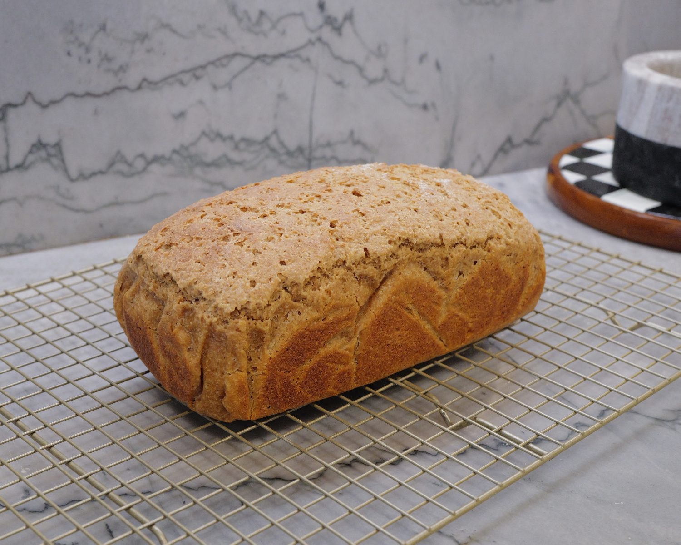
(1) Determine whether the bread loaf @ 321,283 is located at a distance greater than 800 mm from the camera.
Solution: No.
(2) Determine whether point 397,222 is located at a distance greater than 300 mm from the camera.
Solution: Yes.
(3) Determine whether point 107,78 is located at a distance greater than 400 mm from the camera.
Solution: Yes.
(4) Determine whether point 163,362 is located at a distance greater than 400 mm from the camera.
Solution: Yes.
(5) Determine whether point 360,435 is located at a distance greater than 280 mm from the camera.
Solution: Yes.
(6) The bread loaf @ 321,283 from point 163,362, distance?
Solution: About 3.5 in.
